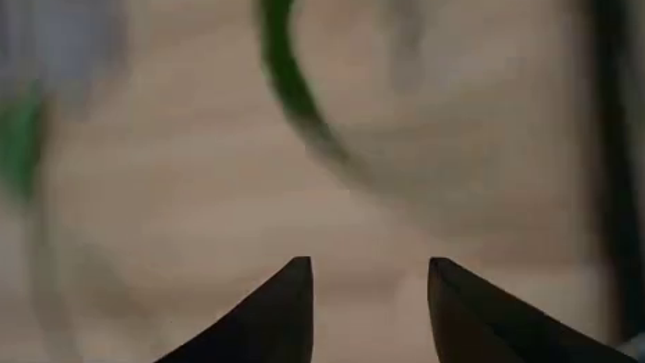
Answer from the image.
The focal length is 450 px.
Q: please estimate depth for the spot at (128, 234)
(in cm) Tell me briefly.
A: Close to 35.7 cm.
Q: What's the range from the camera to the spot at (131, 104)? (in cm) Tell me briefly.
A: 35.6 cm or so.
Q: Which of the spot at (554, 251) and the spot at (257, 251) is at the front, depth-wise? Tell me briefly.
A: The spot at (554, 251), it seems.
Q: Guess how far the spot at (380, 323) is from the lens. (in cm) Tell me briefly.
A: I'd estimate 28.9 cm.
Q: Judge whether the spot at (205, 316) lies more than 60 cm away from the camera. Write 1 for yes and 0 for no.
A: 0
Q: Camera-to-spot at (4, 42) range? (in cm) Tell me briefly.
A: It's 40.2 cm away.
